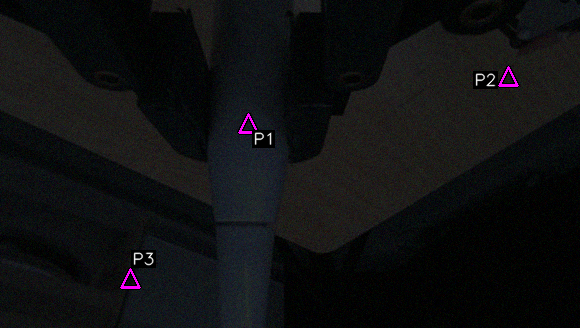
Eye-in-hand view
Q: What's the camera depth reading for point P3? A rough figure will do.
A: 1.2 m.
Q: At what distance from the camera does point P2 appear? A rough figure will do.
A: 0.3 m.
